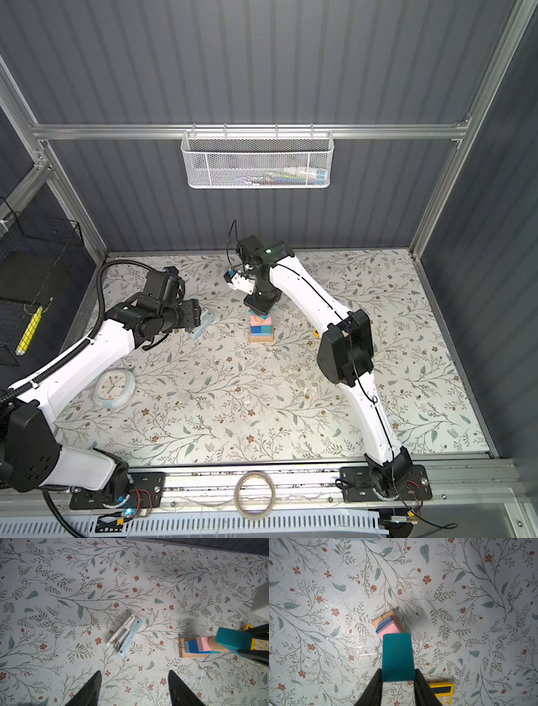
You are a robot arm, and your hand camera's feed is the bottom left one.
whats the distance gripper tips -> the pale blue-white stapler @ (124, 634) 14.4 cm
